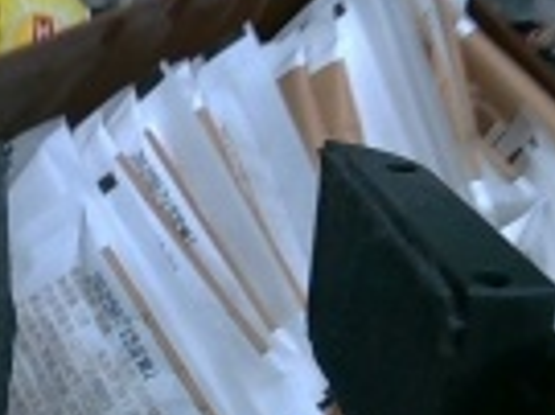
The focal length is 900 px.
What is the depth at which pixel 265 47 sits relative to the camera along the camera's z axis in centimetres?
17.2

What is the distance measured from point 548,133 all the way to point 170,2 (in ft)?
0.228

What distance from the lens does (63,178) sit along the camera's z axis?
155mm

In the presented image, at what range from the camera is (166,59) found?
0.565 feet

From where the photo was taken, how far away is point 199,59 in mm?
173

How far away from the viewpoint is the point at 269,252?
154 millimetres

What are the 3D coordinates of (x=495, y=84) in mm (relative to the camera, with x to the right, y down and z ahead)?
(37, -21, 168)

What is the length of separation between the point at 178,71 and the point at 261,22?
0.022 metres

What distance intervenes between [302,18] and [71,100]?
4.9 centimetres

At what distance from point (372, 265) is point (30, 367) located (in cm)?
7.1

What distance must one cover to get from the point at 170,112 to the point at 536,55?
0.067 metres

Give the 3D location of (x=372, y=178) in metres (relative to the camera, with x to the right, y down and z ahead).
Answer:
(0.010, -0.003, 0.104)

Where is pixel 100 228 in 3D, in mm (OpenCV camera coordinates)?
(-30, 4, 150)

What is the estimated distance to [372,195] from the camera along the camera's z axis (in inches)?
4.03

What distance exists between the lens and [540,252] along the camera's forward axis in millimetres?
152

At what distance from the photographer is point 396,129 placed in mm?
165

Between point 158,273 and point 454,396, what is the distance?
0.074m

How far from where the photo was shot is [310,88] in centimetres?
16.6
